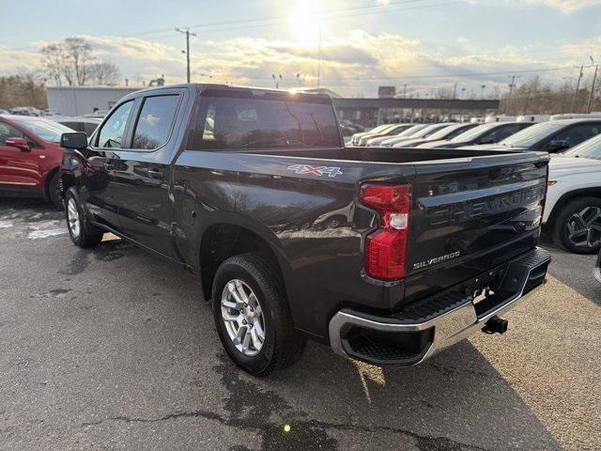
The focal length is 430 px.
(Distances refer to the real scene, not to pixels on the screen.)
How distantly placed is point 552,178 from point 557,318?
265cm

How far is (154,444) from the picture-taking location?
2340 mm

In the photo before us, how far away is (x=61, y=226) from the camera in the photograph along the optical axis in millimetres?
7242

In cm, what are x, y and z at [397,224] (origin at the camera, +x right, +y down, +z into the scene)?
(47, -1, 206)

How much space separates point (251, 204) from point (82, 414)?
1.62 m

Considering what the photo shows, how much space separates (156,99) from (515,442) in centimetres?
379

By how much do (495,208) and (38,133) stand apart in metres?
8.38

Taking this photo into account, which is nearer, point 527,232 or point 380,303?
point 380,303

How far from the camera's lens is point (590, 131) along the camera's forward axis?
24.8ft

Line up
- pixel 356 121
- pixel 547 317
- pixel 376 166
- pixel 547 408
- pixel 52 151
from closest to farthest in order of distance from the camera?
pixel 376 166
pixel 547 408
pixel 547 317
pixel 52 151
pixel 356 121

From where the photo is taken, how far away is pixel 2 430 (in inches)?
95.5

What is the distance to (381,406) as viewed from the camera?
2695mm

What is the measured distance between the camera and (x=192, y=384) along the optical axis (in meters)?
2.88

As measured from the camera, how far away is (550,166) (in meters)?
5.97

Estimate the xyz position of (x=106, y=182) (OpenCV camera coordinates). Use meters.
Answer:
(-2.10, -0.46, 4.66)

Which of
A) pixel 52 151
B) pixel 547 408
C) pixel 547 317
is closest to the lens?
pixel 547 408

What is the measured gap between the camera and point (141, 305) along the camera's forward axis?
4125mm

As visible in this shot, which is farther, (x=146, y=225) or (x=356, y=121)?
(x=356, y=121)

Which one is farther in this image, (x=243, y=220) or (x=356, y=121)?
(x=356, y=121)

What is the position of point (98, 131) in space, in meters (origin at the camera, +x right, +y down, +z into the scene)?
(-2.41, -1.12, 5.11)

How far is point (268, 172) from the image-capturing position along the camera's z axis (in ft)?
8.58

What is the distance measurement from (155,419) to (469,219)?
2156 millimetres

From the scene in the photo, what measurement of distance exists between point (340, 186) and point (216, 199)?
1.15m
